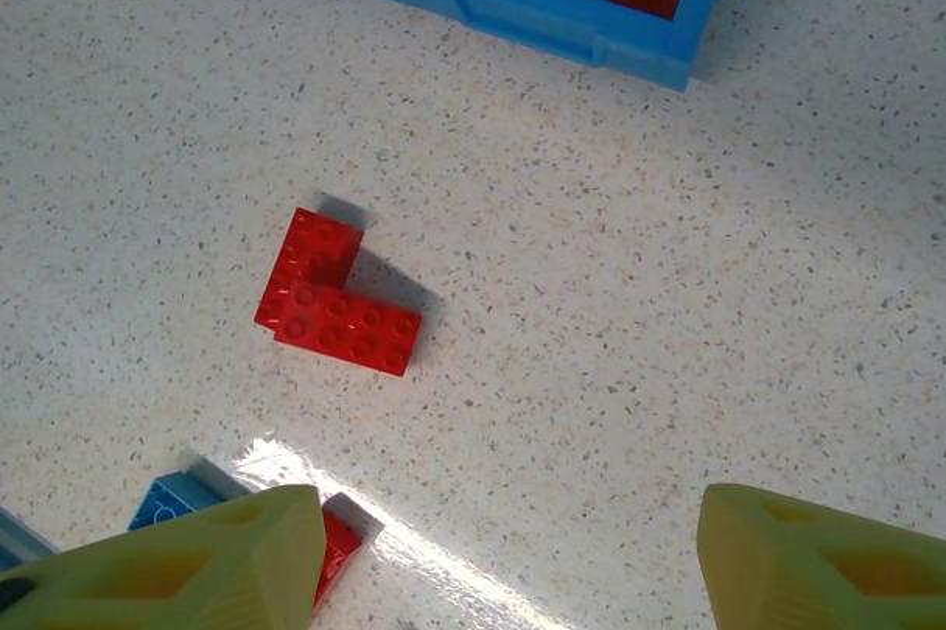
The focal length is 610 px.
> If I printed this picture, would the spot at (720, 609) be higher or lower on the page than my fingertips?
lower
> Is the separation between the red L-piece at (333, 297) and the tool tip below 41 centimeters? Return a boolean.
true
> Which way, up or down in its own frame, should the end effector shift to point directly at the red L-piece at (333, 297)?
down
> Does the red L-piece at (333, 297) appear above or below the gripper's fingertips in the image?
above
